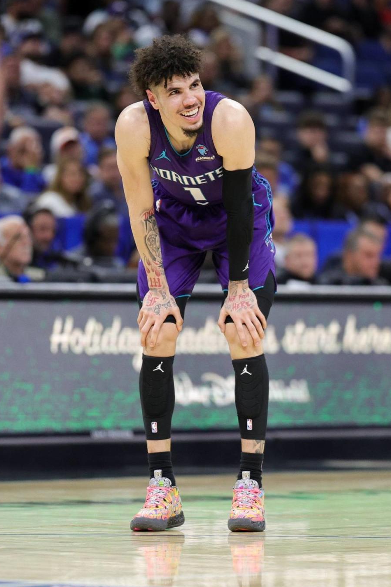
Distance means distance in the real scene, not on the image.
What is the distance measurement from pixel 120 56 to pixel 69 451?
21.9ft

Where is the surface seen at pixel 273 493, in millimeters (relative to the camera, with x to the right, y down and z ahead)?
(384, 983, 5652)

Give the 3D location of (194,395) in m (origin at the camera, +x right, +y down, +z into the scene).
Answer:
(-0.01, 0.60, 6.74)

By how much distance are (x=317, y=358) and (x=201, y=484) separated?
1.32m

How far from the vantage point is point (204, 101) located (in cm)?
421

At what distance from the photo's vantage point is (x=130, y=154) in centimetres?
424

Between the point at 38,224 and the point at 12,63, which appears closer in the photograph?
the point at 38,224

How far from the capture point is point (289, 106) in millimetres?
13350

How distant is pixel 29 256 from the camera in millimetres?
6988

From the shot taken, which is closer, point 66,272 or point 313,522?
point 313,522

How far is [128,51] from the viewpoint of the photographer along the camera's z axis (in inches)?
480

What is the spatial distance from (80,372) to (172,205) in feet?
7.30

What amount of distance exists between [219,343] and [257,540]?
300cm

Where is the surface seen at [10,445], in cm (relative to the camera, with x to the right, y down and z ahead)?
(-101, 83, 624)

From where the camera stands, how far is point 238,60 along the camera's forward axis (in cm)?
1271

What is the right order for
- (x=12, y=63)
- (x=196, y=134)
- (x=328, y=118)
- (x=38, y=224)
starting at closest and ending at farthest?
(x=196, y=134)
(x=38, y=224)
(x=12, y=63)
(x=328, y=118)

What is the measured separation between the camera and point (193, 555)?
3531 mm

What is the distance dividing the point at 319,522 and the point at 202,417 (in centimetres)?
234

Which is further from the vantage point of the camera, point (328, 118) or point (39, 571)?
point (328, 118)

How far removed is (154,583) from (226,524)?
1389 mm

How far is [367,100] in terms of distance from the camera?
1385cm

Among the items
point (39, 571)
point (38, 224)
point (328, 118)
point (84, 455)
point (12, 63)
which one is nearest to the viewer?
point (39, 571)

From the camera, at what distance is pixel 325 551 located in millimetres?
3597
